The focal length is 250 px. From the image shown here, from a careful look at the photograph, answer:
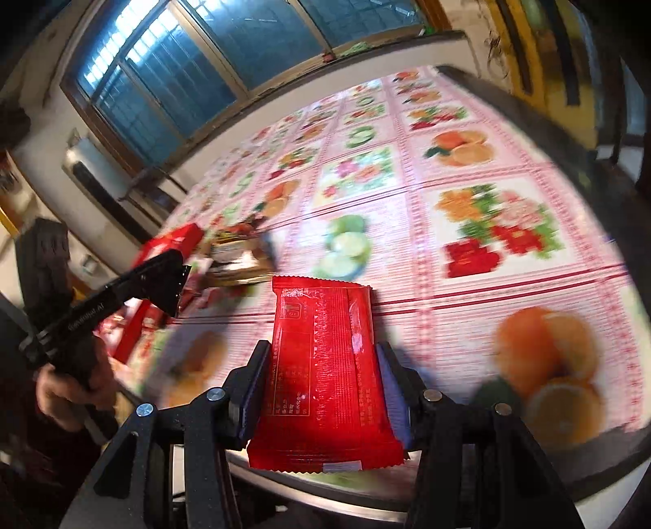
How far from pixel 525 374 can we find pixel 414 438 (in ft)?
0.229

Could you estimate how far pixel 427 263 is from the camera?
5.91 inches

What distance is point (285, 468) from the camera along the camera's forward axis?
73 millimetres

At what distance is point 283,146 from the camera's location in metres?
0.483

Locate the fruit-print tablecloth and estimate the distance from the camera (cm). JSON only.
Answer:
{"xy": [468, 171], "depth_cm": 18.1}

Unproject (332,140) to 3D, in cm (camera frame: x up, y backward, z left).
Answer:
(23.4, -37.2, -1.8)

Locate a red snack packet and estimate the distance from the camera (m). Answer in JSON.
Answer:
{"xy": [324, 383], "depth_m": 0.098}

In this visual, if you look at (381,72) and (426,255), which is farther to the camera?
(381,72)

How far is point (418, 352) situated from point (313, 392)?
58 millimetres

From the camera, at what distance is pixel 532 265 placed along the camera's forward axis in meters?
0.109

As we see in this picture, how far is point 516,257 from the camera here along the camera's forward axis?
0.118 meters

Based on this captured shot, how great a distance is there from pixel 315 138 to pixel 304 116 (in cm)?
27.8

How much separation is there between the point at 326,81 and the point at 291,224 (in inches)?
51.47

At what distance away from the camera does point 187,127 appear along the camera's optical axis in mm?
1481

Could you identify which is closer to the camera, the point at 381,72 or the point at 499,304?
the point at 499,304

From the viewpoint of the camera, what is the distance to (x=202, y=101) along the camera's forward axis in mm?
1320

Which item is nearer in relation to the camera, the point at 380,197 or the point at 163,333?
the point at 380,197

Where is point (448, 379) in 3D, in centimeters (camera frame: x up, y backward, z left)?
(-4.7, -10.2, -6.1)

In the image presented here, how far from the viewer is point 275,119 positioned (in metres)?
1.282
